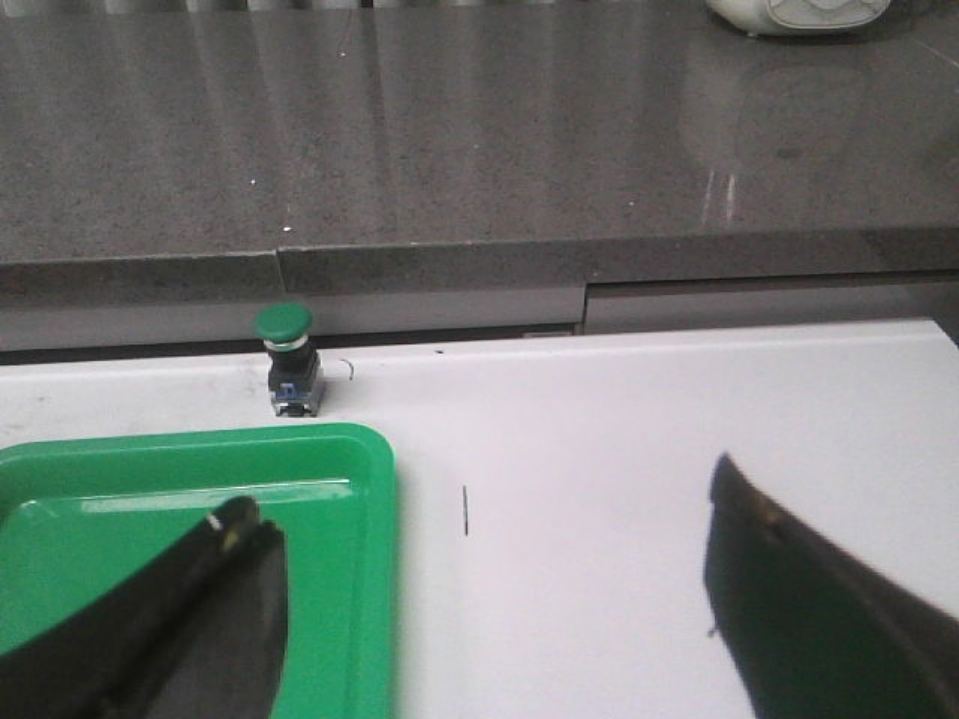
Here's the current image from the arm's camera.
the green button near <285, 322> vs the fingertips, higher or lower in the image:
higher
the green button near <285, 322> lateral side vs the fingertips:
left
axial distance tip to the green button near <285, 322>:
14.4 inches
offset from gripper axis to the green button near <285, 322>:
5.2 inches left, 3.5 inches down
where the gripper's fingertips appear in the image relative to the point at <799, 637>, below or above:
above
